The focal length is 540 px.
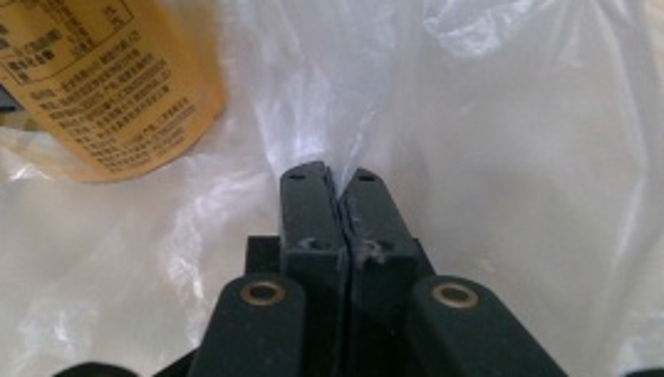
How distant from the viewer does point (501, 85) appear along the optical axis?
11.3 cm

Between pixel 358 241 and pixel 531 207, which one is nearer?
pixel 358 241

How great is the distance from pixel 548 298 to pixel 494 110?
37 millimetres

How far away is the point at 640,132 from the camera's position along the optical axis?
0.105 meters

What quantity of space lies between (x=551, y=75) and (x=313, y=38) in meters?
0.050

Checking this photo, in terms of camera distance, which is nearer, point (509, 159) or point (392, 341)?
point (392, 341)

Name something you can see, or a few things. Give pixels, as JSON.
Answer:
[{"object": "orange bottle", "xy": [55, 31]}, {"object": "clear bag", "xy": [494, 93]}]

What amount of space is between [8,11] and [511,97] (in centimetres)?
9.1

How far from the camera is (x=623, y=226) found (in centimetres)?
10.0

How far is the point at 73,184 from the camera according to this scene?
103 millimetres

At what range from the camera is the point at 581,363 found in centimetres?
9.4

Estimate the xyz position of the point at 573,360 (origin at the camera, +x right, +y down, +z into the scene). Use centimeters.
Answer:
(4.0, 2.8, 9.5)

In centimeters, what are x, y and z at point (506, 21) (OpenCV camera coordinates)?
(3.7, -3.6, 12.0)

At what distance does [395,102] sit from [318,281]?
0.183ft

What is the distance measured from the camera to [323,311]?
7.5 centimetres

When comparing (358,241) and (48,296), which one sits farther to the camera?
(48,296)

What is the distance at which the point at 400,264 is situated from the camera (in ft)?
0.240

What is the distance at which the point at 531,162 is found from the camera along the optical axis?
105 millimetres
